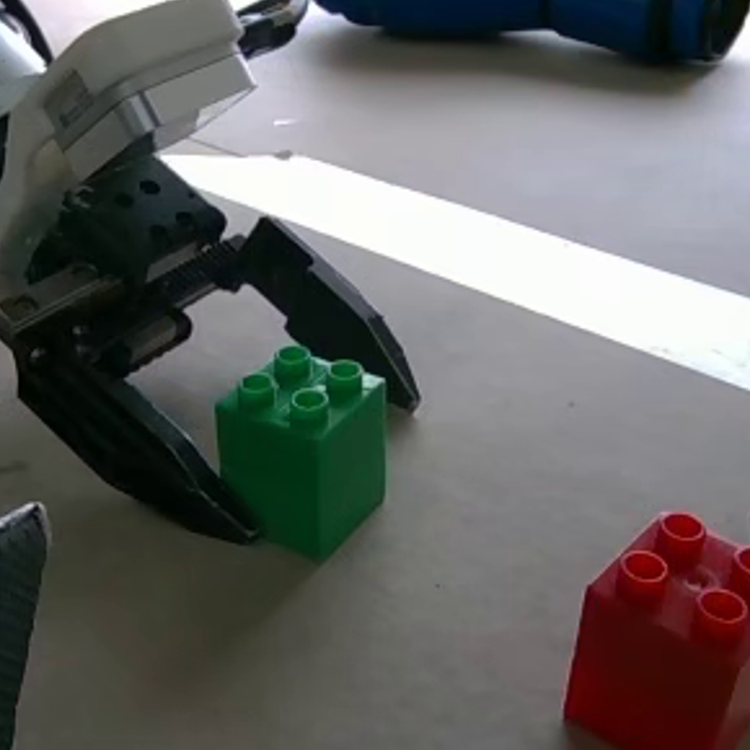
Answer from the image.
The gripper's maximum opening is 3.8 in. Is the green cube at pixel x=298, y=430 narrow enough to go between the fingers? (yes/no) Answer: Yes.
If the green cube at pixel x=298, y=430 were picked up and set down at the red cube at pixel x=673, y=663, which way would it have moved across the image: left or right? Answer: right
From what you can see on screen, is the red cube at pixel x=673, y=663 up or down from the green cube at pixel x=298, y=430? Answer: down
